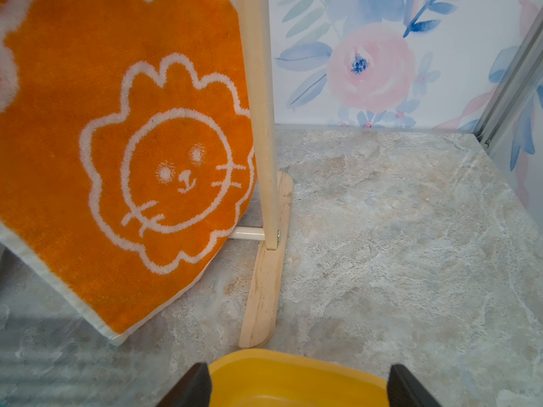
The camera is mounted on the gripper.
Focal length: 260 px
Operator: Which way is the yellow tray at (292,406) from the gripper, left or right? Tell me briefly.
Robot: Left, judging by the image.
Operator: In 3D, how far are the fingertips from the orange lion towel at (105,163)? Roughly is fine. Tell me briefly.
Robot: About 7 inches.
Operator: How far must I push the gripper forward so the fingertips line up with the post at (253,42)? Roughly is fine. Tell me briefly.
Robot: I'd say 5 inches.
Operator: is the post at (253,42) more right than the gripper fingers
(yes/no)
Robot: no
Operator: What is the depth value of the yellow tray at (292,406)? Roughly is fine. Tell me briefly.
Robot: Approximately 8 inches.
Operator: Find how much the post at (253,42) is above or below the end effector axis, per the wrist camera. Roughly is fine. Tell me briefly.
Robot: 4 inches up.
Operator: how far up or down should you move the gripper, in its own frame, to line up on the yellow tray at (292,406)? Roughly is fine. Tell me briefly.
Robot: It's 5 inches down.
